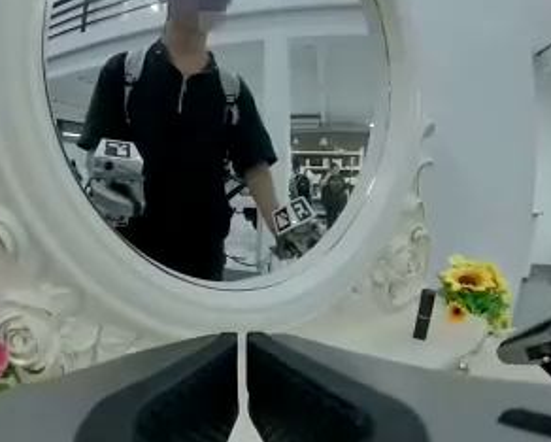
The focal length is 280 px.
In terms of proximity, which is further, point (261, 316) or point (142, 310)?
point (261, 316)

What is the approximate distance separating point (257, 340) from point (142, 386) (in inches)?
1.73

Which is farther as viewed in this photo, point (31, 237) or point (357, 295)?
point (357, 295)

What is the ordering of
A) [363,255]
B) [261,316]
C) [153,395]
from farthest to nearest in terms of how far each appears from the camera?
[363,255] → [261,316] → [153,395]

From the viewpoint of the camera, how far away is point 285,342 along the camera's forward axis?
0.328 feet

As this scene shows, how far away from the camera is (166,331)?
0.250 metres

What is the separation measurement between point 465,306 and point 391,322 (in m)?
0.146

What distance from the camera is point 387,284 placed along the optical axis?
43.8 centimetres

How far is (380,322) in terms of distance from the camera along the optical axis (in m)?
0.447

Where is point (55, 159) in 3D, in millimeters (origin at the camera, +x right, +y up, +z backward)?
(-169, 46, -179)

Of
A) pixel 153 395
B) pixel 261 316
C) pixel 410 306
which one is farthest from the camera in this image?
pixel 410 306

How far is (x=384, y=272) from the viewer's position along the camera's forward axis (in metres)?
0.430

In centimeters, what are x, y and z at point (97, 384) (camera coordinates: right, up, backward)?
(-4.9, -4.7, -6.6)

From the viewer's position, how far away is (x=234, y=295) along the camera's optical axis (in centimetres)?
30.6

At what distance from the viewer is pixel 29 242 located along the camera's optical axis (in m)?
0.177

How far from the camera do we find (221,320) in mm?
281

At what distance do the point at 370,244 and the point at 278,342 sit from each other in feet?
1.062

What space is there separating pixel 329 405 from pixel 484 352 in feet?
1.663

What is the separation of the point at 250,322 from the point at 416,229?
1.058ft

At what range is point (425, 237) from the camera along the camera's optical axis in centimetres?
47.6

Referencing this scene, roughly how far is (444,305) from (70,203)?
56.1cm

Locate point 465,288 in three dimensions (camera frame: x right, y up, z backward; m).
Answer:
(0.341, -0.123, -0.469)

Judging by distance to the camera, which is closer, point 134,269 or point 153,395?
point 153,395
